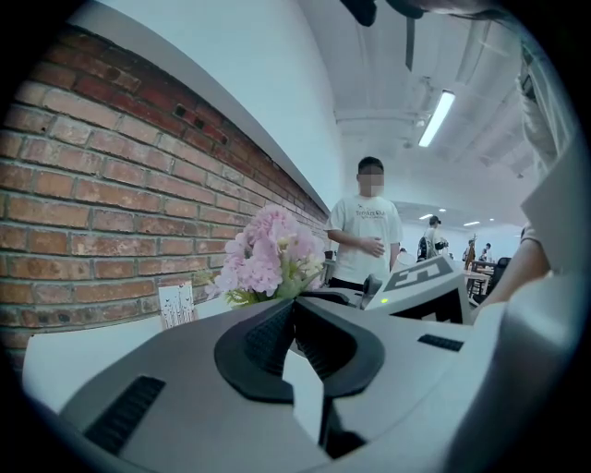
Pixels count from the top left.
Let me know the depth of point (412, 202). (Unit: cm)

About 260 cm.

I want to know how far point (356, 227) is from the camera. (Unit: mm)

About 825 mm.

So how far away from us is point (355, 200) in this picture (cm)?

About 85 cm.

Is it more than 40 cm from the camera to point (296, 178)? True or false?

True.

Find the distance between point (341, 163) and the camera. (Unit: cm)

About 233 cm.

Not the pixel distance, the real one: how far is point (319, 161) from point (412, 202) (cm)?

About 294 cm.

